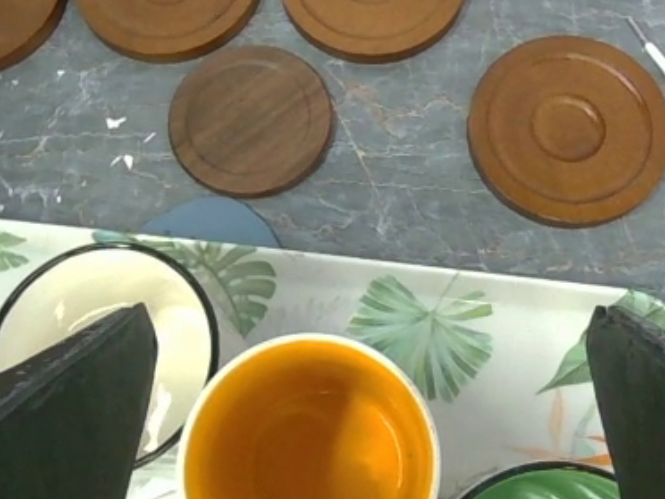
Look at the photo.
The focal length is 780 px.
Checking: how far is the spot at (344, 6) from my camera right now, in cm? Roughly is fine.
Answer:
44 cm.
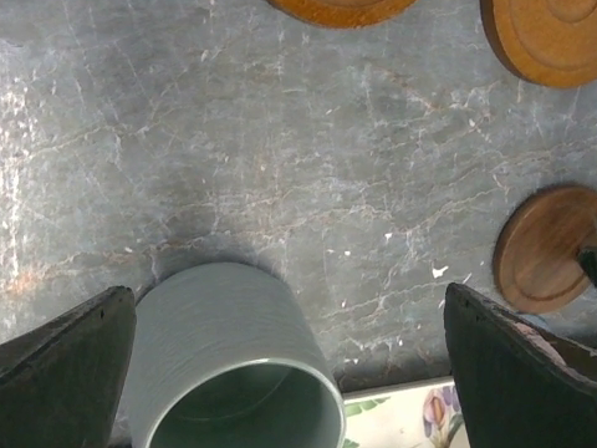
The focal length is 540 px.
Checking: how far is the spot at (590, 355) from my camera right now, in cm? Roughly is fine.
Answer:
9 cm.
